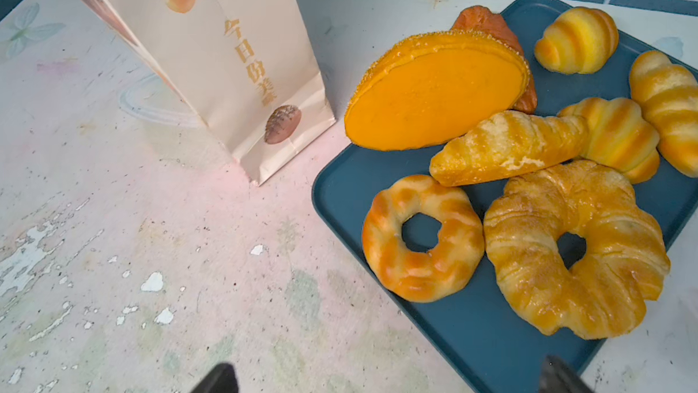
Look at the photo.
### Which border of the image, left or right, is farther from the bread located at 575,250?
A. right B. left
B.

### To bring the bread located at 575,250 horizontally closer to the loaf located at 436,94, is moving it leftward in the image the wrong way?
A. yes B. no
B.

